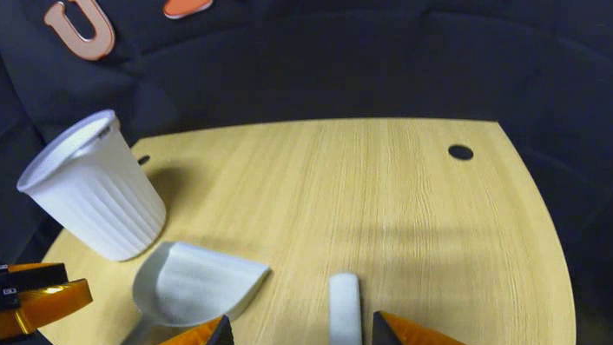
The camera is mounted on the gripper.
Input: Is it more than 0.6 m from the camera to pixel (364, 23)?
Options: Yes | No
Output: No
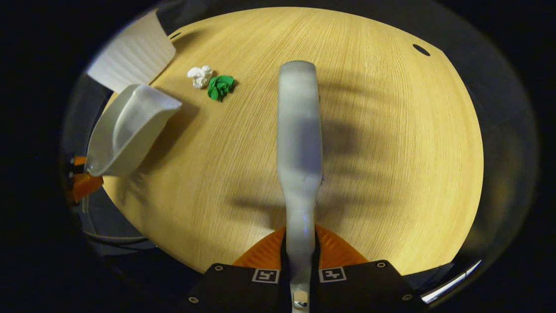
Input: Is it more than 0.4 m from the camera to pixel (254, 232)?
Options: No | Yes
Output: No
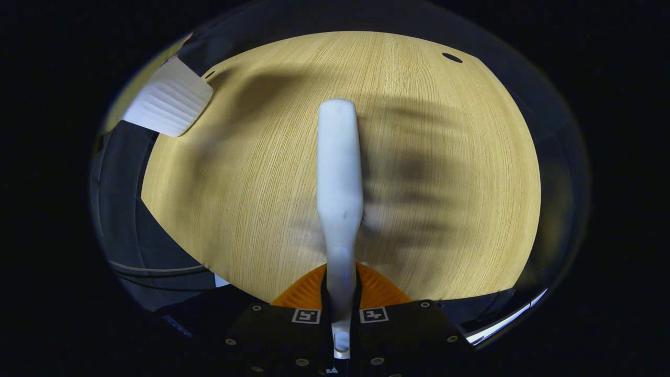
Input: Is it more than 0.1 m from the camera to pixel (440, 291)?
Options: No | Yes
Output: Yes
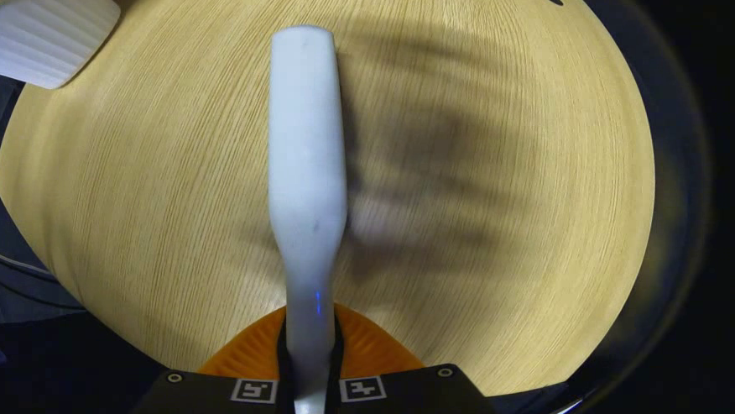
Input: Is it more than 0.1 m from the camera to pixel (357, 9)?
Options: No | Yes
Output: Yes
